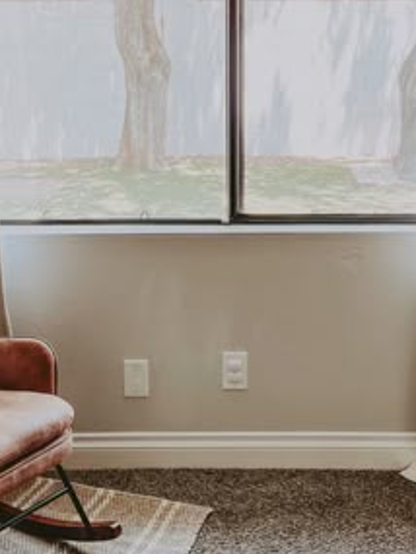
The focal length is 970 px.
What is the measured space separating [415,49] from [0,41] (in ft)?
4.16

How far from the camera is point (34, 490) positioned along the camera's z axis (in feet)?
9.62

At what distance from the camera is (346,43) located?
2.93 metres

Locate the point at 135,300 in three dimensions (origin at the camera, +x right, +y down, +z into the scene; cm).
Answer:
(-22, 7, 301)

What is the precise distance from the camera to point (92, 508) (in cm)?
284

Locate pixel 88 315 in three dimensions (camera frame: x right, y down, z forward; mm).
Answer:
(-368, 117, 3031)

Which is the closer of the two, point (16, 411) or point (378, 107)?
point (16, 411)

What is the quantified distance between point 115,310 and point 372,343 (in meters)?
0.80

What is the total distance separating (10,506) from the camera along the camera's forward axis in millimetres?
2779

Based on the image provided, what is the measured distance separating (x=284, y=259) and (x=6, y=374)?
89 cm

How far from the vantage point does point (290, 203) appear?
3.04 meters

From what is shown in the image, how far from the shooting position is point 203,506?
2845 millimetres

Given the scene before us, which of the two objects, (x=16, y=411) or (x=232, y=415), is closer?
(x=16, y=411)

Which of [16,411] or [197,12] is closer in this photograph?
[16,411]

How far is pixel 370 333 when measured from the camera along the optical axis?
3.01m

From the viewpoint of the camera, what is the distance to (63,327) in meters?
3.04

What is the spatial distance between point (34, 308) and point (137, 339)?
1.09 ft

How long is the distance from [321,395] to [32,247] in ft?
3.30

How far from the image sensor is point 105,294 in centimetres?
301

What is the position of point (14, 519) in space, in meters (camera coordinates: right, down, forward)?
(-0.47, 0.59, 2.45)

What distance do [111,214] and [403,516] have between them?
49.2 inches
